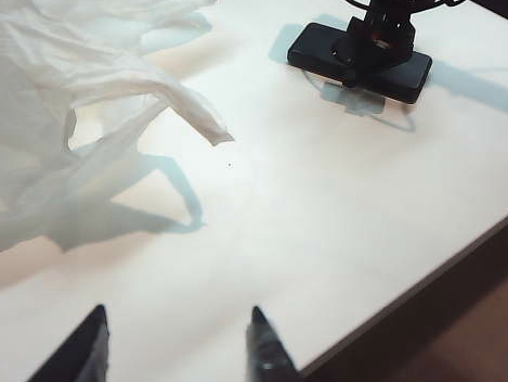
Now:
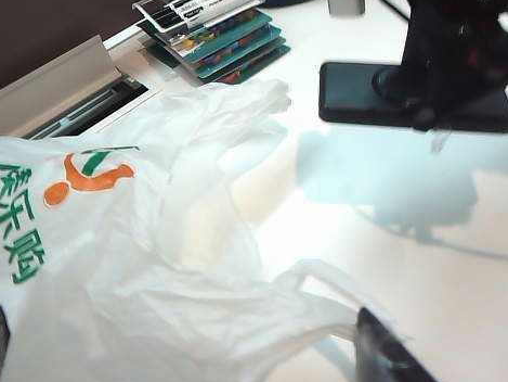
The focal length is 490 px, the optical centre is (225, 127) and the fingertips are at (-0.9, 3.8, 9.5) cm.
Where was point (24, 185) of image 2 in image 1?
out of view
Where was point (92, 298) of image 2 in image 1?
out of view
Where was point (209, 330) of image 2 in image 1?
[56, 63]
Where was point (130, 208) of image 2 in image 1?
out of view
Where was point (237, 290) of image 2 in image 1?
[90, 43]
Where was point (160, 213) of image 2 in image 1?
out of view
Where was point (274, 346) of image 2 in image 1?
[106, 85]
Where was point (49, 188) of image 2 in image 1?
out of view
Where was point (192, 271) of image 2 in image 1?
[55, 19]
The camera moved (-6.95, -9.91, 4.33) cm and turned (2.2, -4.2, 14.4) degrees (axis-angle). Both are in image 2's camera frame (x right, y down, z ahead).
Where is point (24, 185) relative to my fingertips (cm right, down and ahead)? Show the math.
Same point in image 1: out of view, so can't triangulate
Depth ≈ 32.0 cm
Right of the camera = (x - centre x) * depth / focal length = (24 - 225) * 32.0 / 490 = -13.1 cm
Down from the camera = (y - centre y) * depth / focal length = (185 - 127) * 32.0 / 490 = 3.8 cm
From the fingertips = (right, down, depth) - fingertips = (-13.1, 3.8, 32.0) - (-0.9, 3.8, 9.5) = (-12.2, 0.0, 22.5) cm
If I closed now, would that point be between the fingertips? no
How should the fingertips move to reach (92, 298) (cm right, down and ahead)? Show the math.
Same point in image 1: out of view, so can't triangulate
Depth ≈ 25.8 cm
Right of the camera = (x - centre x) * depth / focal length = (92 - 225) * 25.8 / 490 = -7.0 cm
Down from the camera = (y - centre y) * depth / focal length = (298 - 127) * 25.8 / 490 = 9.0 cm
From the fingertips = (right, down, depth) - fingertips = (-7.0, 9.0, 25.8) - (-0.9, 3.8, 9.5) = (-6.1, 5.2, 16.3) cm
If I closed now, would that point be between the fingertips? no
